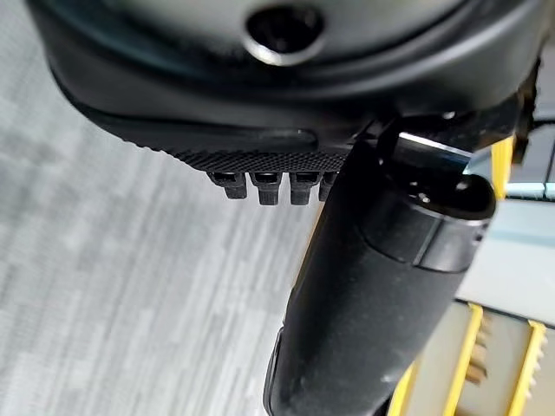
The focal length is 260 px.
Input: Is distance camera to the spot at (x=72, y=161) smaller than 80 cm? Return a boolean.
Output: true
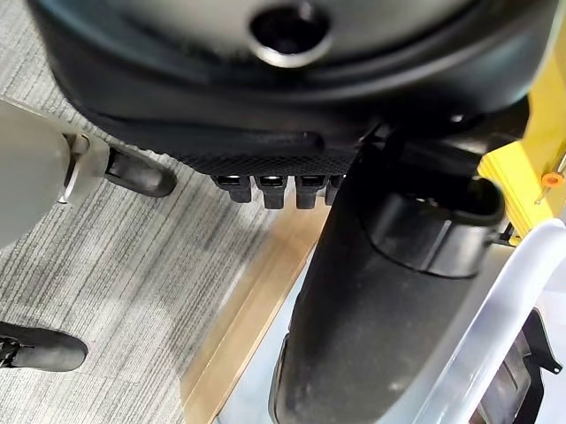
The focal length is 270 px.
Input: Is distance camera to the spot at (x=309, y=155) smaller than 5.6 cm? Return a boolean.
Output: false
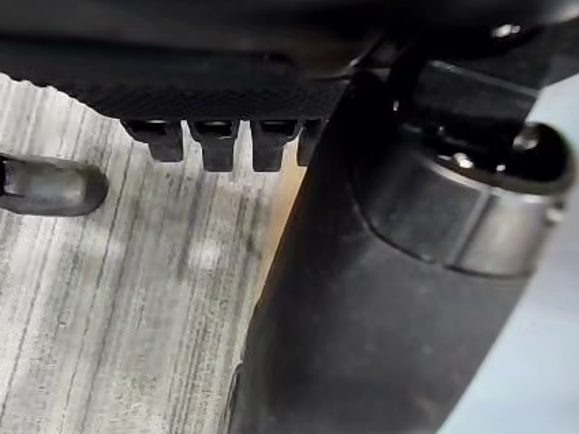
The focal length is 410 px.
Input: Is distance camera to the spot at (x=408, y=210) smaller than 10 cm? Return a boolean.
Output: true
